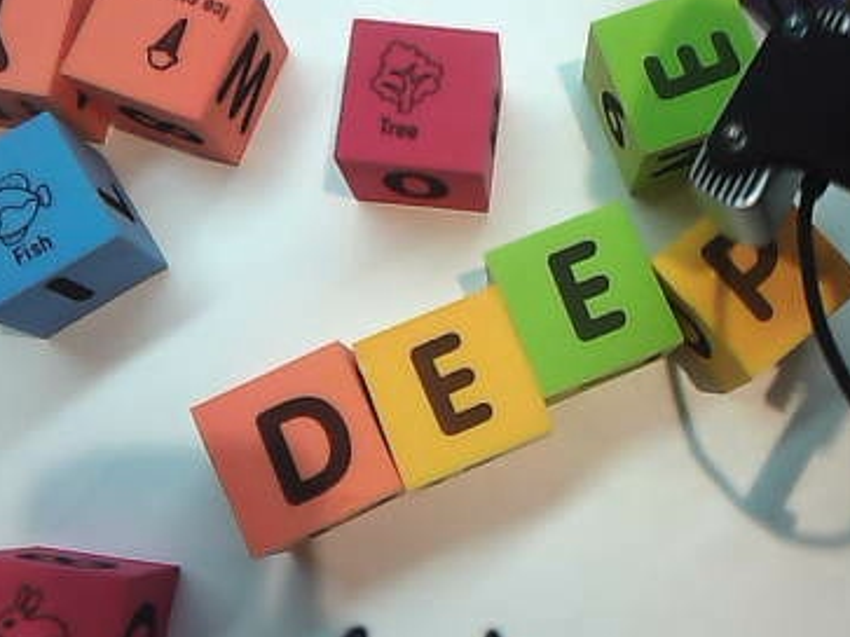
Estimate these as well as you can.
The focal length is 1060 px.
Q1. Width of the lime green block at column 588, row 307 greater than 3 inches? Reply YES or NO.
A1. NO

Q2. Estimate how far from the lens the lime green block at column 588, row 307 is. Give it in inches.
A2. I'd say 13.4 inches.

Q3. Find the depth of the blue Fish block at column 36, row 225. Give it in inches.
A3. Depth: 13.5 inches.

